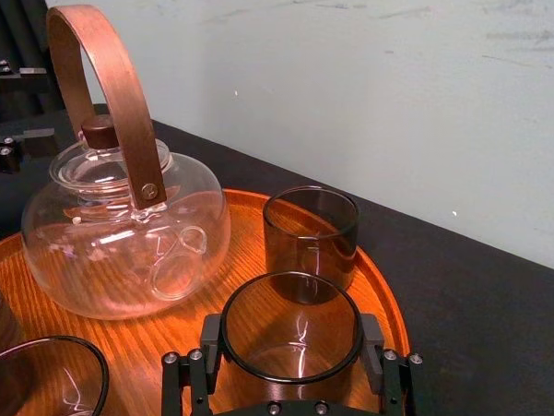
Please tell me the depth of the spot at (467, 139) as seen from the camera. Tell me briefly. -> The spot at (467, 139) has a depth from the camera of 307 millimetres.
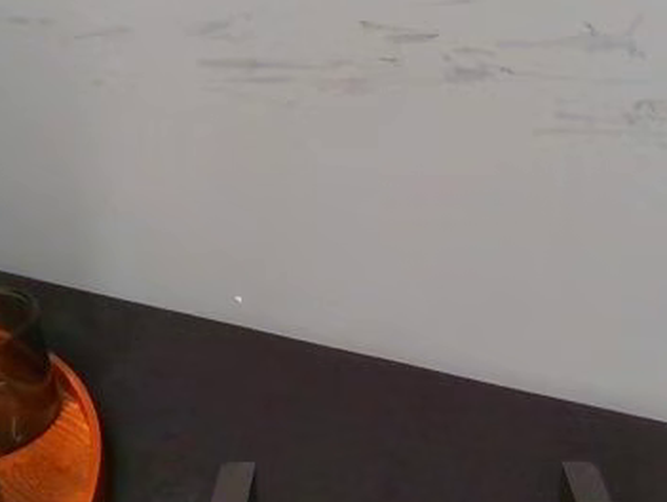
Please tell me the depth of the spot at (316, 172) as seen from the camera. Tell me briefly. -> The spot at (316, 172) has a depth from the camera of 425 millimetres.
